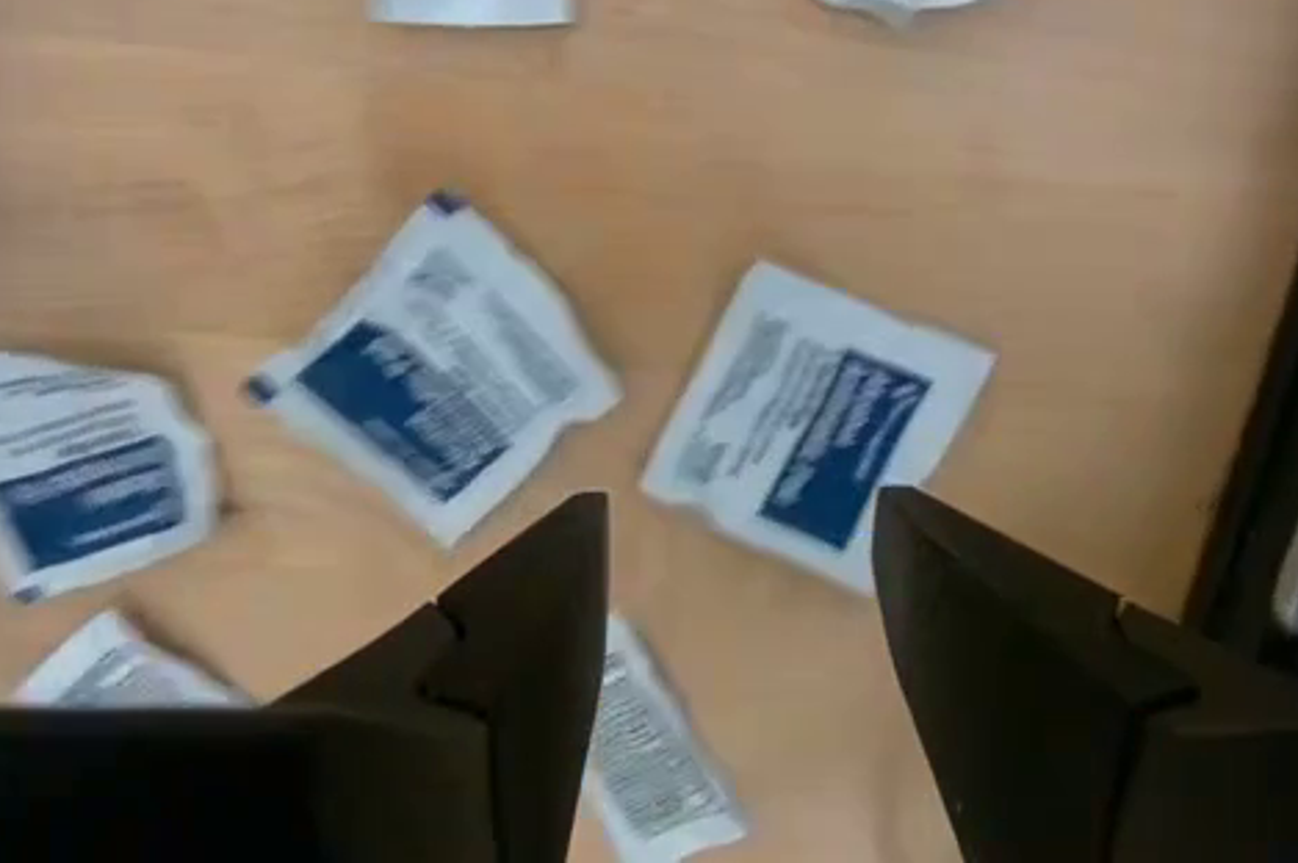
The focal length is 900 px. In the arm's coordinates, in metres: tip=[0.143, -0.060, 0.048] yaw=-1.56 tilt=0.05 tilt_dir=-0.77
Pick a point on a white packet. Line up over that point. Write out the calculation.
White packet: pixel (828, 396)
Spot straight below the gripper: (701, 367)
Gap right in the picture ≈ 0.024 m
Gap up in the picture ≈ -0.005 m
Picture right, in the arm's axes = (cos(yaw), sin(yaw)) = (cos(-1.56), sin(-1.56)) = (0.011, -1.000)
Picture up, in the arm's axes = (-sin(yaw), cos(yaw)) = (1.000, 0.011)
Move = gap right · picture right + gap up · picture up = 0.024 · (0.011, -1.000) + (-0.005) · (1.000, 0.011) = (-0.005, -0.024) m
Target = tip + move = (0.143, -0.060) + (-0.005, -0.024) = (0.138, -0.084) m
Length of the move = √((-0.005)² + (-0.024)²) = 0.025 m
Lined up to begin with (within 0.02 m)? 0.025 ≥ 0.02, so no
